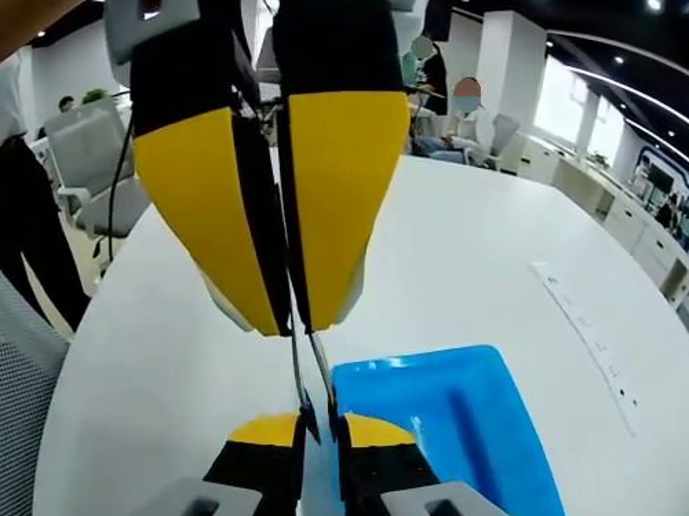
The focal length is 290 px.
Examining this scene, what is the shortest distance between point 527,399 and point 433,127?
2.526 metres

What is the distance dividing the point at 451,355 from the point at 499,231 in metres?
0.355

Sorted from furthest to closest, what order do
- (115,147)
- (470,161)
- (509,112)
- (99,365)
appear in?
(509,112) → (470,161) → (115,147) → (99,365)

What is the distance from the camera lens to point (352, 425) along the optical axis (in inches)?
3.45

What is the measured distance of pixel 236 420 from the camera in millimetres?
166

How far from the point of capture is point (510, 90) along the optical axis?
3.102 m

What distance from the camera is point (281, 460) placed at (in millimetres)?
66

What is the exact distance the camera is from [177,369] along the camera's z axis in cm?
18.8

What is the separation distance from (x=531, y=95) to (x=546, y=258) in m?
4.413

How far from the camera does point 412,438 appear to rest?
0.079 metres

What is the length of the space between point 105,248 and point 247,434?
1635mm

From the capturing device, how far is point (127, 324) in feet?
0.693

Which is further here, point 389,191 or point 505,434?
point 389,191

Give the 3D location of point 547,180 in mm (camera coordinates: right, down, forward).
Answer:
(2108, -844, 2414)

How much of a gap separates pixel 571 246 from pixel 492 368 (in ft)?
1.584

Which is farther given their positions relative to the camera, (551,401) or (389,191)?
(389,191)

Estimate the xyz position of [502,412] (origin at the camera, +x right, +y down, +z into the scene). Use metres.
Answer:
(0.110, 0.101, 0.156)

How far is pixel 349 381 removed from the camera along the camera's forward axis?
0.157 m

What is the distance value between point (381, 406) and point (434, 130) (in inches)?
100.81

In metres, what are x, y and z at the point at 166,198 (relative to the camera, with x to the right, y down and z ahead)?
(-0.033, -0.012, 0.047)

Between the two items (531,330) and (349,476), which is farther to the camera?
(531,330)

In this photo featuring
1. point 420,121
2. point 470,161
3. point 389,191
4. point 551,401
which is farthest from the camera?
point 420,121

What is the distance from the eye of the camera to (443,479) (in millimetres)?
145
